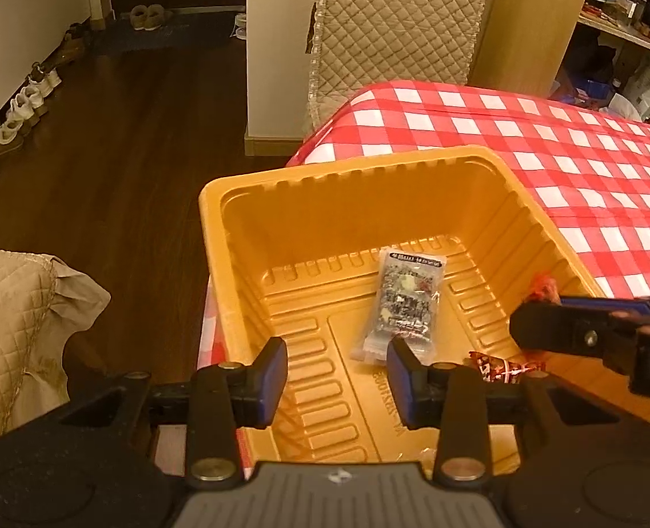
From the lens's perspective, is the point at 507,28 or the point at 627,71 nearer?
the point at 507,28

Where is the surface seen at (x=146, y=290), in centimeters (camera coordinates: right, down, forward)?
(-50.5, 7.8, 113.4)

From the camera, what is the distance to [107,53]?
80.03 inches

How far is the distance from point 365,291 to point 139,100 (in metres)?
1.848

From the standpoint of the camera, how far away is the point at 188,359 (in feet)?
3.348

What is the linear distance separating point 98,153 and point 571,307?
68.25 inches

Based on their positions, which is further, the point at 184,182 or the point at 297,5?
the point at 184,182

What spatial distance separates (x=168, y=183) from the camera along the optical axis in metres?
1.401

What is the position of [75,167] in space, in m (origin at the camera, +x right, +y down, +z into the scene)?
(-0.974, -0.362, 1.431)

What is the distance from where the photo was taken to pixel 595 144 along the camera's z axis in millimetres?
454

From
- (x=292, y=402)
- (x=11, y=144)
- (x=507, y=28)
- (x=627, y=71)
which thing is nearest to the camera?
(x=292, y=402)

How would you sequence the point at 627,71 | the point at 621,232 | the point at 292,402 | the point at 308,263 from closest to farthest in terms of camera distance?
1. the point at 292,402
2. the point at 308,263
3. the point at 621,232
4. the point at 627,71

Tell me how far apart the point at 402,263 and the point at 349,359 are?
0.074m

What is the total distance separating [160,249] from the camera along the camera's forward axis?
1.223 m

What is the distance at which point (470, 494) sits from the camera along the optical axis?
2.15 inches

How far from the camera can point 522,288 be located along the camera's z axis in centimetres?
27.4

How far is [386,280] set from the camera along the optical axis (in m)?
0.275

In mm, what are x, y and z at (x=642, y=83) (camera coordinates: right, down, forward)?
(1063, -596, 1044)

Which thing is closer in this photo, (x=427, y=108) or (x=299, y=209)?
(x=299, y=209)

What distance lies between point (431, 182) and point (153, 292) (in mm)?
1013

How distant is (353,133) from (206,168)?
1.167 m

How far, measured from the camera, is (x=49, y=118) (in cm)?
162.7

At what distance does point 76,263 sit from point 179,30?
177.8cm
